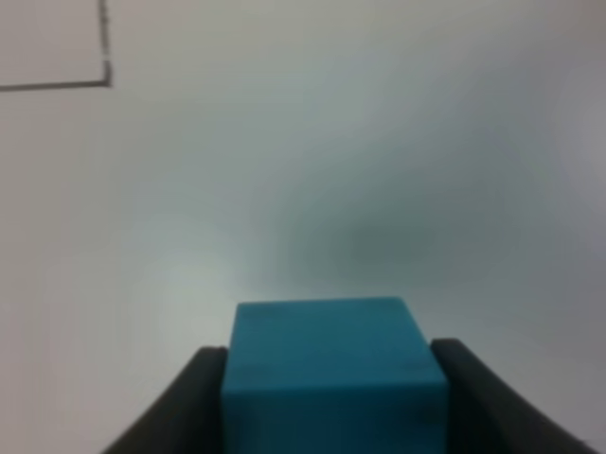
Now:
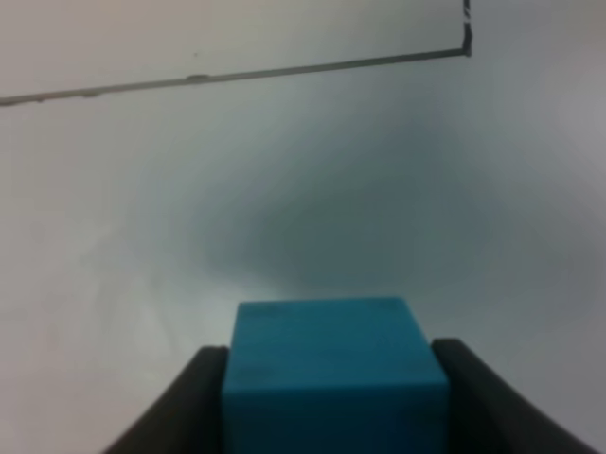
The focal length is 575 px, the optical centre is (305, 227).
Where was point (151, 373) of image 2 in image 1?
out of view
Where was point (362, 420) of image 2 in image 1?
moved
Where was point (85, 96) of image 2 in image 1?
out of view
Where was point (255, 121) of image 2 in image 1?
out of view
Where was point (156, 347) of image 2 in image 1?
out of view
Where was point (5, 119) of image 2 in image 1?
out of view
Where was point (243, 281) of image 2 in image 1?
out of view
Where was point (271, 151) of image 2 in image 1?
out of view
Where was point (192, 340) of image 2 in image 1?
out of view
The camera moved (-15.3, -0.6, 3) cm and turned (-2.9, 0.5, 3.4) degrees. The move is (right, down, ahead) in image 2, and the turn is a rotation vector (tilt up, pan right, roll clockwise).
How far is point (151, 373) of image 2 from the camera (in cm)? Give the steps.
Same point in image 1: out of view, so can't triangulate
Depth ≈ 21.6 cm
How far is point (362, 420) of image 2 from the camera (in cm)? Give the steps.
Same point in image 1: it moved, so can't triangulate
Depth ≈ 10.3 cm
